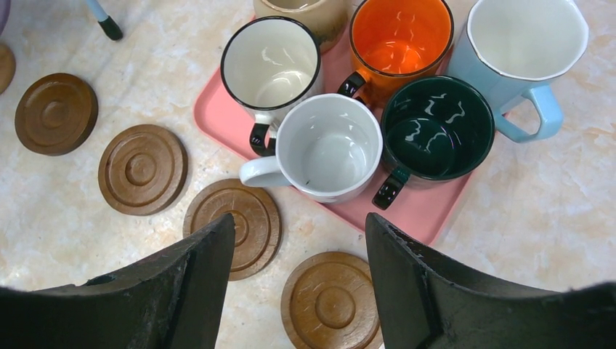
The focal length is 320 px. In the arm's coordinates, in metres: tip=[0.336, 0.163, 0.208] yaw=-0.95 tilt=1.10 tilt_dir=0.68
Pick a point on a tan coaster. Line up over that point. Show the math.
Tan coaster: at (247, 201)
Spot straight below the gripper: (325, 237)
Error right in the image ≈ -0.084 m
Error up in the image ≈ 0.038 m
Image right, in the arm's axes = (cos(yaw), sin(yaw)) = (cos(-0.95), sin(-0.95)) = (0.582, -0.813)
Image up, in the arm's axes = (-sin(yaw), cos(yaw)) = (0.813, 0.582)
Move = error right × image right + error up × image up = -0.084 × (0.582, -0.813) + 0.038 × (0.813, 0.582) = (-0.018, 0.090) m
New position = tip + move = (0.336, 0.163) + (-0.018, 0.090) = (0.318, 0.253) m
Length of the move = √((-0.018)² + 0.090²) = 0.092 m
Lined up before moving (within 0.02 m)? 0.092 ≥ 0.02, so no
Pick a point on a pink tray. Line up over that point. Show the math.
Pink tray: at (420, 211)
Spot straight below the gripper: (325, 237)
Error right in the image ≈ 0.099 m
Error up in the image ≈ 0.025 m
Image right, in the arm's axes = (cos(yaw), sin(yaw)) = (cos(-0.95), sin(-0.95)) = (0.582, -0.813)
Image up, in the arm's axes = (-sin(yaw), cos(yaw)) = (0.813, 0.582)
Move = error right × image right + error up × image up = 0.099 × (0.582, -0.813) + 0.025 × (0.813, 0.582) = (0.078, -0.066) m
New position = tip + move = (0.336, 0.163) + (0.078, -0.066) = (0.414, 0.097) m
Length of the move = √(0.078² + (-0.066)²) = 0.102 m
Lined up before moving (within 0.02 m)? 0.102 ≥ 0.02, so no
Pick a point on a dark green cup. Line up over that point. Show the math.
Dark green cup: at (437, 120)
Spot straight below the gripper: (325, 237)
Error right in the image ≈ 0.117 m
Error up in the image ≈ 0.114 m
Image right, in the arm's axes = (cos(yaw), sin(yaw)) = (cos(-0.95), sin(-0.95)) = (0.582, -0.813)
Image up, in the arm's axes = (-sin(yaw), cos(yaw)) = (0.813, 0.582)
Move = error right × image right + error up × image up = 0.117 × (0.582, -0.813) + 0.114 × (0.813, 0.582) = (0.161, -0.029) m
New position = tip + move = (0.336, 0.163) + (0.161, -0.029) = (0.497, 0.134) m
Length of the move = √(0.161² + (-0.029)²) = 0.164 m
Lined up before moving (within 0.02 m)? 0.164 ≥ 0.02, so no
